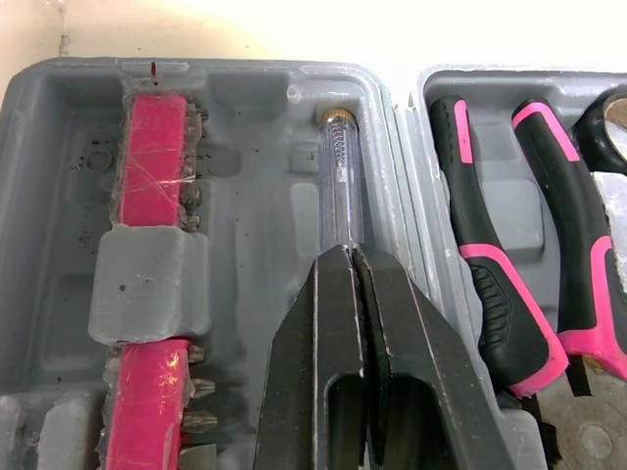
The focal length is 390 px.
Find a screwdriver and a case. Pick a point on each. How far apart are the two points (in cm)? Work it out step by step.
Screwdriver: at (338, 186), depth ≈ 12.3 cm
Case: at (59, 73), depth ≈ 12.0 cm
Difference across the image ≈ 9.4 cm
Depth difference = 12.3 - 12.0 = 0.3 cm
Straight-line distance = √(difference across the image² + depth difference²) = √(9.4² + 0.3²) = 9.4 cm
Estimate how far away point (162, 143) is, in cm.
11.9
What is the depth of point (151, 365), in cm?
9.7
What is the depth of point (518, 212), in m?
0.127
